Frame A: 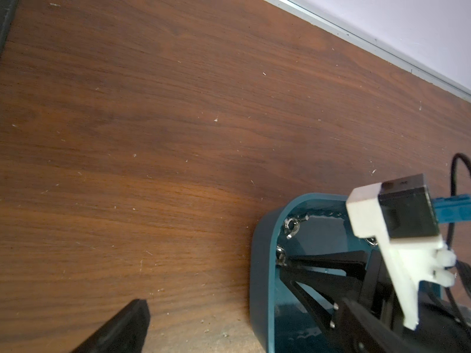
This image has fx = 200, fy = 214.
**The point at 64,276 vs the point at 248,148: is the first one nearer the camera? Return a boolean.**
True

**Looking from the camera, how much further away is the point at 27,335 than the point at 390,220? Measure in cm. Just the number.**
2.2

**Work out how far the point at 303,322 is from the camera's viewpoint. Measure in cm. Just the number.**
22.2

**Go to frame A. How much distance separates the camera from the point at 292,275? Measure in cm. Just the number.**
19.0

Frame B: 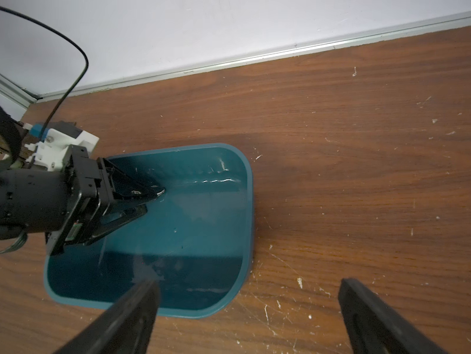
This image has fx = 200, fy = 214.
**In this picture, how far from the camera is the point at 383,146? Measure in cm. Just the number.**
25.4

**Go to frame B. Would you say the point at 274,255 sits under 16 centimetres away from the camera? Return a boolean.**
False

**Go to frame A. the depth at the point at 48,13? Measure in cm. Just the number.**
19.2

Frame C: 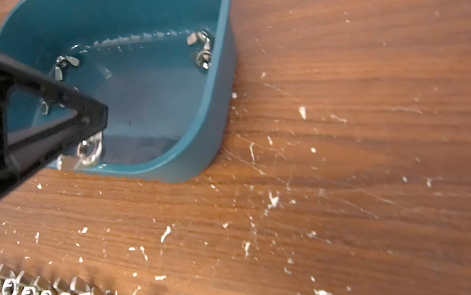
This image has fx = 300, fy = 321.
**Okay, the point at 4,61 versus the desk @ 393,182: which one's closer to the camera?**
point at 4,61

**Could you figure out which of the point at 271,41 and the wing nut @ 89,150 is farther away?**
point at 271,41

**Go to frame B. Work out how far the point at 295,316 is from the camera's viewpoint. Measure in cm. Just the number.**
20.2

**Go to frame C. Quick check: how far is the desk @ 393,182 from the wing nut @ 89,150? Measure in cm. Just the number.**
20.0

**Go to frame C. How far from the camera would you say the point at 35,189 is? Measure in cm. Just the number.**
28.7

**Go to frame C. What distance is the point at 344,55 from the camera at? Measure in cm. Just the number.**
25.4

